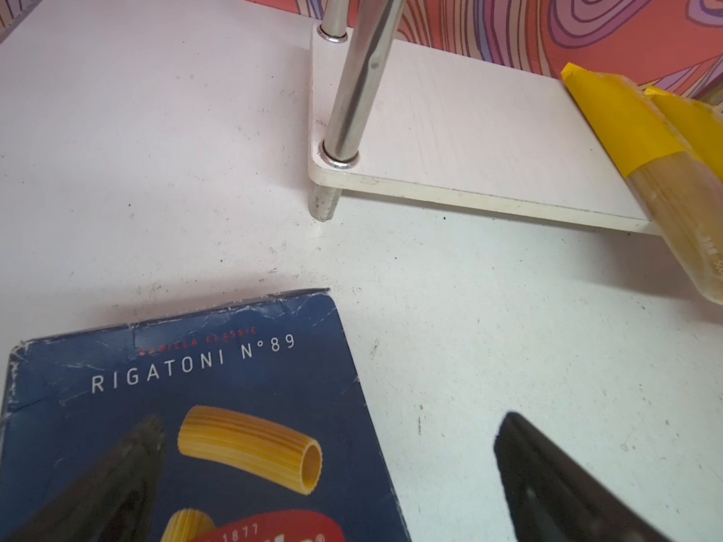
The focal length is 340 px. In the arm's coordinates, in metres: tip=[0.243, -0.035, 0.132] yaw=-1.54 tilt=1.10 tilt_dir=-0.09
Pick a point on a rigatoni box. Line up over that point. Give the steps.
Rigatoni box: pixel (186, 432)
Where the gripper would land: (291, 460)
Gap right in the picture ~ -0.044 m
Gap up in the picture ~ 0.008 m
Picture right, in the arm's axes = (cos(yaw), sin(yaw)) = (cos(-1.54), sin(-1.54)) = (0.031, -1.000)
Picture up, in the arm's axes = (-sin(yaw), cos(yaw)) = (1.000, 0.031)
Move = gap right * picture right + gap up * picture up = -0.044 * (0.031, -1.000) + 0.008 * (1.000, 0.031) = (0.007, 0.044) m
Target = tip + move = (0.243, -0.035) + (0.007, 0.044) = (0.250, 0.009) m
Distance to move = sqrt(0.007**2 + 0.044**2) = 0.045 m
Lined up before moving (within 0.02 m)? 0.045 >= 0.02, so no
